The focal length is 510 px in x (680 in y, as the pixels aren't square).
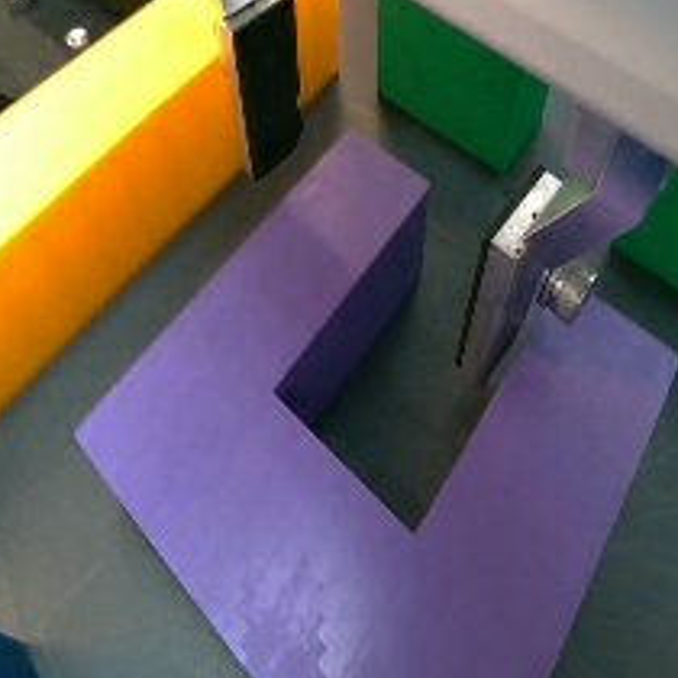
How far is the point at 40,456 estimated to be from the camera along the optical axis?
14.4cm

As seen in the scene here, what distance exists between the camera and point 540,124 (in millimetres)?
197

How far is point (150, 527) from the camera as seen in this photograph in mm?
103

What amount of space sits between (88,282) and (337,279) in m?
0.08

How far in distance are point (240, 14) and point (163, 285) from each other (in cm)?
7.2

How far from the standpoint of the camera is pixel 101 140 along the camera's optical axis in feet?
0.48

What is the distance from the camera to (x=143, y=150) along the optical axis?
154 mm

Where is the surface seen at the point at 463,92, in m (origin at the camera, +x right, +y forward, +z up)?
(0.044, 0.179, 0.066)

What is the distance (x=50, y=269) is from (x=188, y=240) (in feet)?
0.15

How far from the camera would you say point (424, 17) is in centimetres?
17.4

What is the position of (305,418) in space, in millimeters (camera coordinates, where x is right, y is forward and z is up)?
(-9, 138, -16)

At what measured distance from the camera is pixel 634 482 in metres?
0.13

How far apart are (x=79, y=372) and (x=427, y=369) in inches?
4.24

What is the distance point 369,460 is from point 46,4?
227mm

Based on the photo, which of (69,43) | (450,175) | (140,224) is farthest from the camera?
(69,43)

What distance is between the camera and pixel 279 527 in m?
0.10

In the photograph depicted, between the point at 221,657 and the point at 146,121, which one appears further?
the point at 146,121

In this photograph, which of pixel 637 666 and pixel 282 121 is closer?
pixel 637 666

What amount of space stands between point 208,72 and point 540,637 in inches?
5.87

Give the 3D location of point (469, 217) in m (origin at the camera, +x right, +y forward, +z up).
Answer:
(0.046, 0.177, 0.032)

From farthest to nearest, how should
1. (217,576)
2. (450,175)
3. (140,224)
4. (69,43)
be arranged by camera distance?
(69,43)
(450,175)
(140,224)
(217,576)

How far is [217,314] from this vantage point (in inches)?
4.95

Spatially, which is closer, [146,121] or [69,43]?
[146,121]
